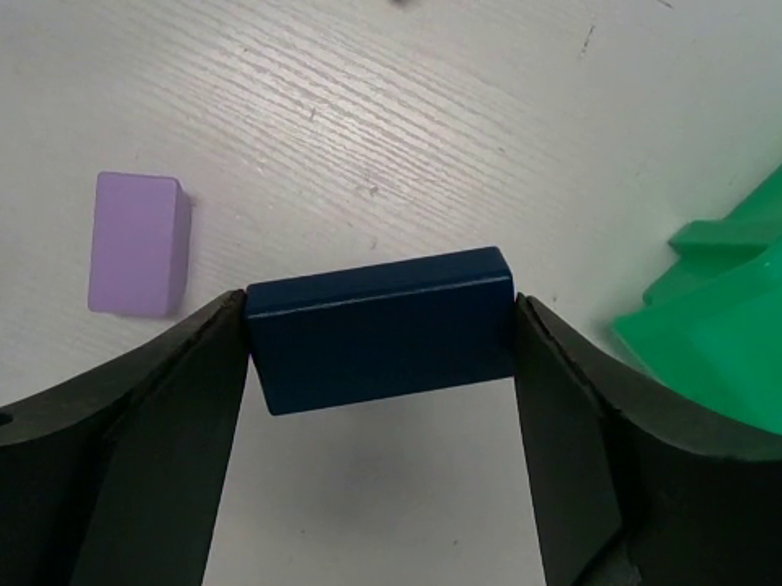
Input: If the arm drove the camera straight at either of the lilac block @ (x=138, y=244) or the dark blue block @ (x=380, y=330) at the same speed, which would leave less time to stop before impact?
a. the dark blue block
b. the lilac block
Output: a
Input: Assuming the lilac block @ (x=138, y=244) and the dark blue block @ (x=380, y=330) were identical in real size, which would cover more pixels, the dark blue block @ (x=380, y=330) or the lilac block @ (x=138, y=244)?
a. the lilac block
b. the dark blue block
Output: b
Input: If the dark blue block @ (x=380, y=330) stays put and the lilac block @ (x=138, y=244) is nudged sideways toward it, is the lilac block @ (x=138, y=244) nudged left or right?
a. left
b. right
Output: b
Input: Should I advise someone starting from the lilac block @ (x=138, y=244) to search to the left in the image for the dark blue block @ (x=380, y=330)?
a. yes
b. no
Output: b
